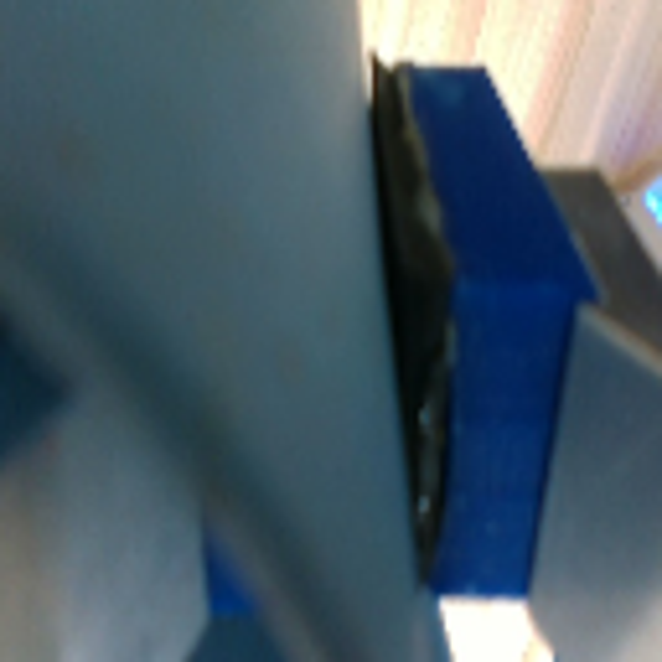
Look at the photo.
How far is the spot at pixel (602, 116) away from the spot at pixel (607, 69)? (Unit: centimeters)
~3.5 centimeters
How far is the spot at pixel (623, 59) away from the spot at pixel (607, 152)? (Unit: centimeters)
~7.0 centimeters
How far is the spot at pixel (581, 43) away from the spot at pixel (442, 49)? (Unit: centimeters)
~13.3 centimeters
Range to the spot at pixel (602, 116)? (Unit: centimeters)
~64.6 centimeters
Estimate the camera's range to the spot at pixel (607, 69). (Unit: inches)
~24.7 inches
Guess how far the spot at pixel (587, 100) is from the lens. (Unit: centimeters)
~64.1 centimeters
